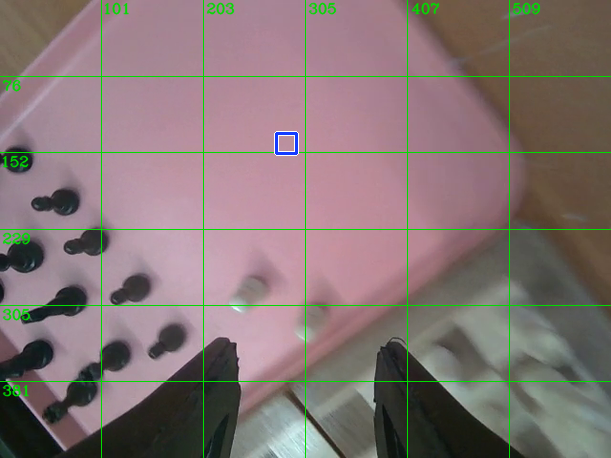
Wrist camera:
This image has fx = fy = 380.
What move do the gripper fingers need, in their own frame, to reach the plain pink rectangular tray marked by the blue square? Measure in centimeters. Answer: Left 1.4 centimetres, then up 2.6 centimetres, then forward 12.9 centimetres.
